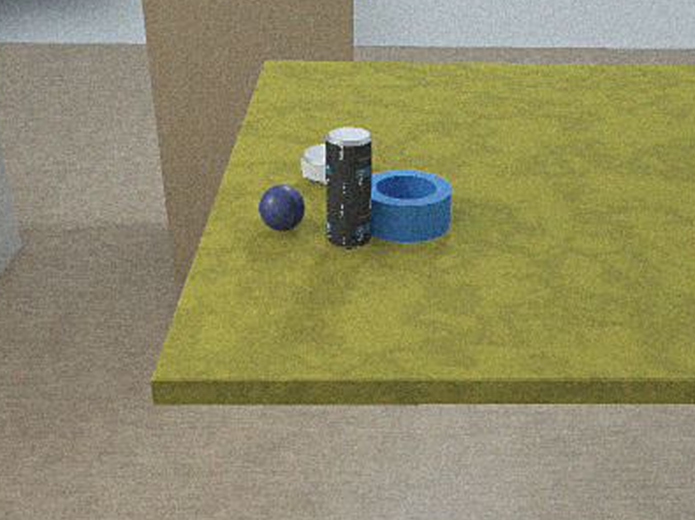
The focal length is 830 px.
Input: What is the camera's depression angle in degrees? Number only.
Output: 28
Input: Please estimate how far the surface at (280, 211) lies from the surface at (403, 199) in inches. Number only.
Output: 5.8
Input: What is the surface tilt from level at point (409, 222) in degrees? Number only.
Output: 90
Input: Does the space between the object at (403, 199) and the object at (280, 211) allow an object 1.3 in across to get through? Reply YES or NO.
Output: YES
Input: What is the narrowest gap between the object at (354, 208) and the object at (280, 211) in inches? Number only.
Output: 1.3
